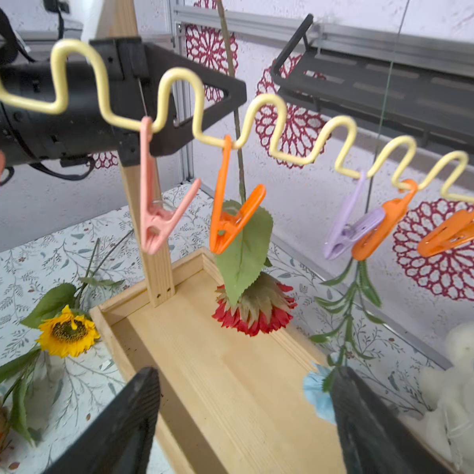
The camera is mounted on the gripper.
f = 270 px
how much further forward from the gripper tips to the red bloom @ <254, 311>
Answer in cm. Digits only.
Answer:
20.0
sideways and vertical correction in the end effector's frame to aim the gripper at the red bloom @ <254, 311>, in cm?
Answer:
1.0 to the right / 14.9 down
